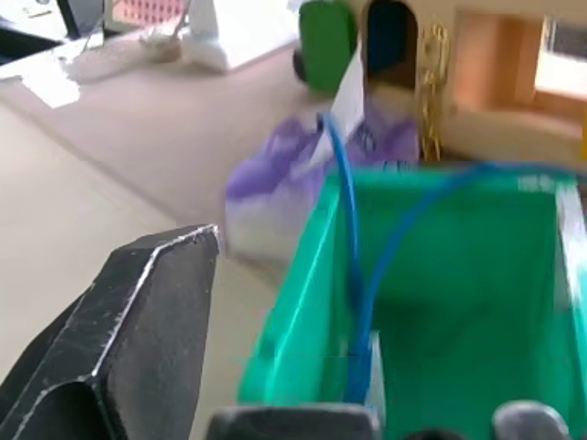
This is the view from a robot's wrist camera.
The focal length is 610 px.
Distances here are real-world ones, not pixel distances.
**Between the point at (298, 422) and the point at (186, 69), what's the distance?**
625 mm

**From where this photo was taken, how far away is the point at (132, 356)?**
68 mm

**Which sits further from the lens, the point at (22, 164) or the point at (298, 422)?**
the point at (22, 164)

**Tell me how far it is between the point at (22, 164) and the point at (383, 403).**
394 mm

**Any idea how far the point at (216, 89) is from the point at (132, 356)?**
540 mm

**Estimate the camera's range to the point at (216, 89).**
587 mm

